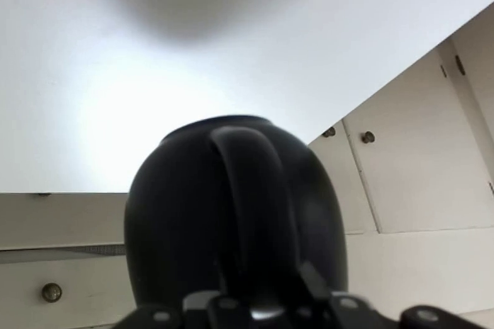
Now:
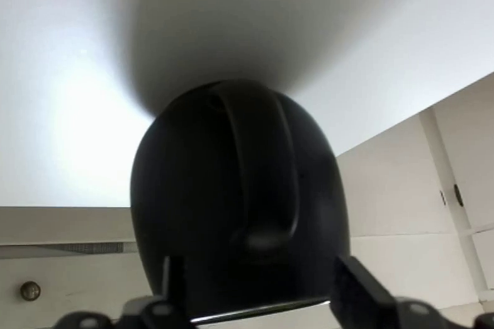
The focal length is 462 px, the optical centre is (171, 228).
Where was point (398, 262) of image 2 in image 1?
[443, 259]
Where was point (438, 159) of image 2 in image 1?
[484, 149]
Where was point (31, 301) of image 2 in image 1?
[53, 303]
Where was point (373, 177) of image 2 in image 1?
[411, 170]
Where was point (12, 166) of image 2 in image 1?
out of view
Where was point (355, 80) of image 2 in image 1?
[324, 25]
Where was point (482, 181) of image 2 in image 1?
out of view
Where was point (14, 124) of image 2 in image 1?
out of view
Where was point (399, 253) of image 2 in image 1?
[445, 250]
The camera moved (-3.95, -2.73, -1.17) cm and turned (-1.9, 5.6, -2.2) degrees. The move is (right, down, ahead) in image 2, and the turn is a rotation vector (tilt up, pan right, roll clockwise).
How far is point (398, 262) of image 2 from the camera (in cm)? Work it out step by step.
Match in image 1: (443, 259)
Lens distortion: small
Without the rotation = (443, 259) rotated by (1.9, -5.6, 2.2) degrees = (384, 252)
Parallax in x = 384 - 398 = -14 px
Pixels from centre = 384 - 171 = 213 px
Depth = (focal length × move right - pixels from centre × move ahead) / parallax = (462 × (-3.95) - 213 × (-1.17)) / (-14) = (-1824.9 - (-249.21)) / (-14) = -1575.69 / (-14) = 112.5 cm
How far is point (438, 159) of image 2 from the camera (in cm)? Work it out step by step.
Match in image 1: (484, 149)
Lens distortion: small
Without the rotation = (484, 149) rotated by (1.9, -5.6, 2.2) degrees = (426, 149)
Parallax in x = 426 - 438 = -12 px
Pixels from centre = 426 - 171 = 255 px
Depth = (focal length × move right - pixels from centre × move ahead) / parallax = (462 × (-3.95) - 255 × (-1.17)) / (-12) = (-1824.9 - (-298.35)) / (-12) = -1526.55 / (-12) = 127.2 cm
